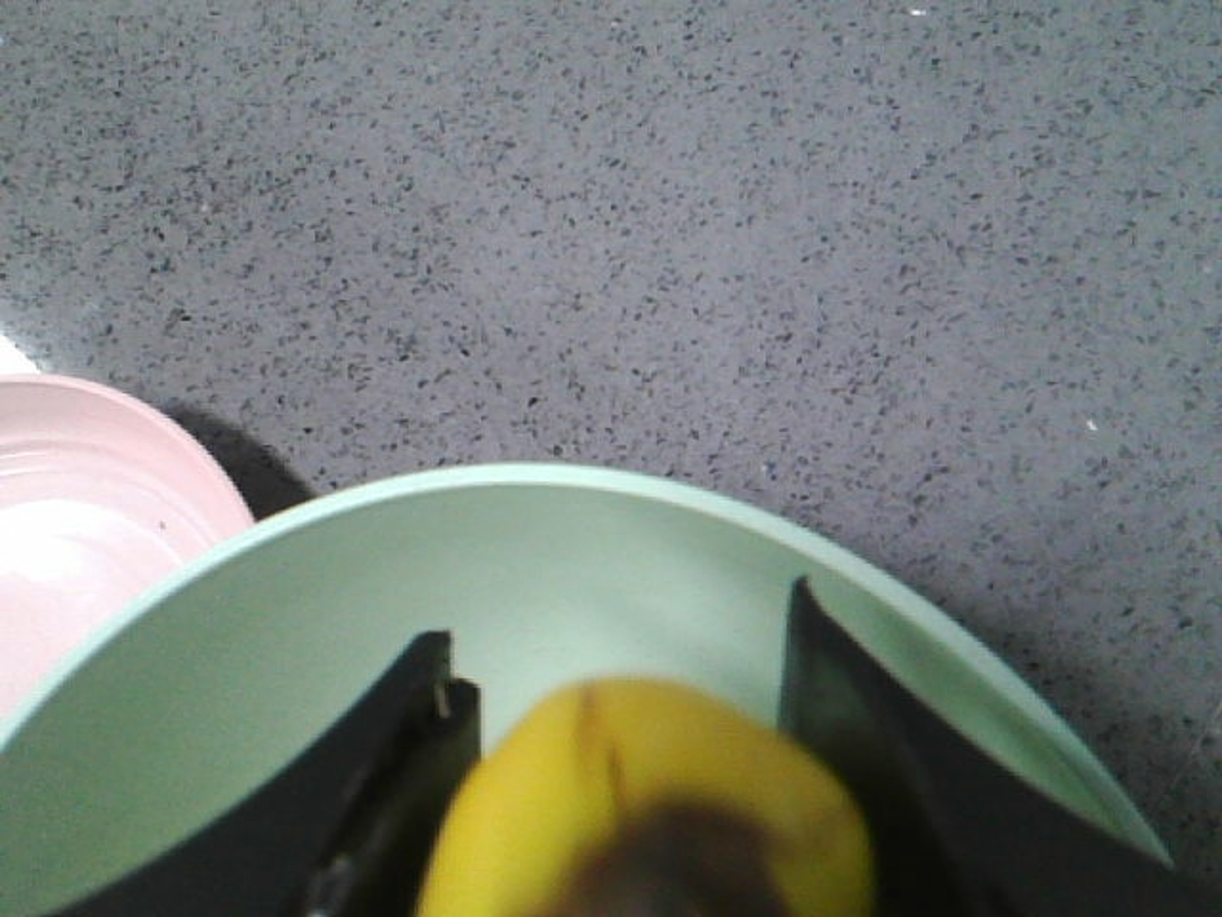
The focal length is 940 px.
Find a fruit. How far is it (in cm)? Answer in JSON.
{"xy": [650, 805], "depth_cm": 7.7}
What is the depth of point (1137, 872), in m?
0.064
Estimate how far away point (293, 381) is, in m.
0.274
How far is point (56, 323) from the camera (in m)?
0.296
